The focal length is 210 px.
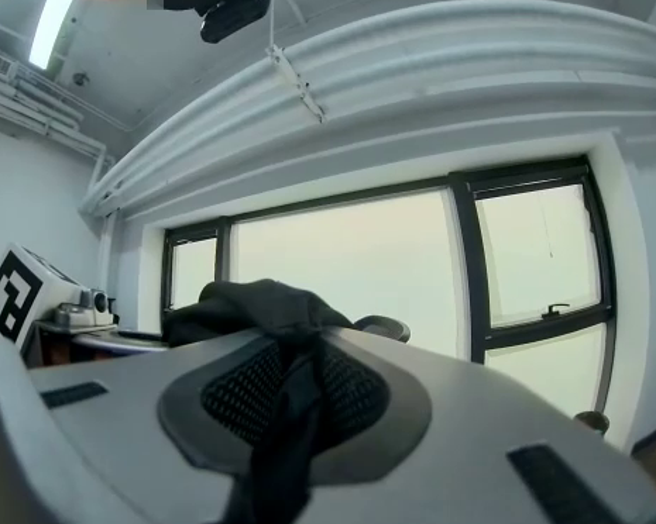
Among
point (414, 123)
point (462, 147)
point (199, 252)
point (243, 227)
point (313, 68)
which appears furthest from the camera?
point (199, 252)

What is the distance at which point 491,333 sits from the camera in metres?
0.95

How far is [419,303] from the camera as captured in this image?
115.5 centimetres

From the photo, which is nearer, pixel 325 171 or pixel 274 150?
pixel 325 171

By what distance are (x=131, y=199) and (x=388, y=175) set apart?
6.776ft

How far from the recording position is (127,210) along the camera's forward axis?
1.86m

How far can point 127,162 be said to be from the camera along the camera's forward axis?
0.92 metres

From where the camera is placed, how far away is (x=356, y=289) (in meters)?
1.28

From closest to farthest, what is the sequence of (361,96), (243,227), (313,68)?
(313,68) → (361,96) → (243,227)

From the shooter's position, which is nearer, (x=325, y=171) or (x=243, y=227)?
(x=325, y=171)

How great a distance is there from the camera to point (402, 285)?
3.904ft

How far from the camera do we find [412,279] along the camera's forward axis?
1173 millimetres

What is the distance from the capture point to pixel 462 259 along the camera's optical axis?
3.399 feet

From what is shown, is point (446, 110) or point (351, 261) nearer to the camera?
point (446, 110)

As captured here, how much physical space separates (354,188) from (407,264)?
528 mm

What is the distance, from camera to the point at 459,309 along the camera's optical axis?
1.06 metres

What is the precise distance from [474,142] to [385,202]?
1.927 feet

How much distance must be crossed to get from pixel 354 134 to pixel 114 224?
2729 mm

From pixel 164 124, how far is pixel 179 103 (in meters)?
1.26

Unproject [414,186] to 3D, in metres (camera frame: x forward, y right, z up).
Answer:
(1.123, 0.496, 0.414)

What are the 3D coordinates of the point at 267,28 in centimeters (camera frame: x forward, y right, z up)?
(103.5, -44.9, 182.5)

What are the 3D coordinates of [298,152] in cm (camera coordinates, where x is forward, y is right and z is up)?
(107.4, -16.0, 60.6)

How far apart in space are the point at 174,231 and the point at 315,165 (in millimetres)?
1715
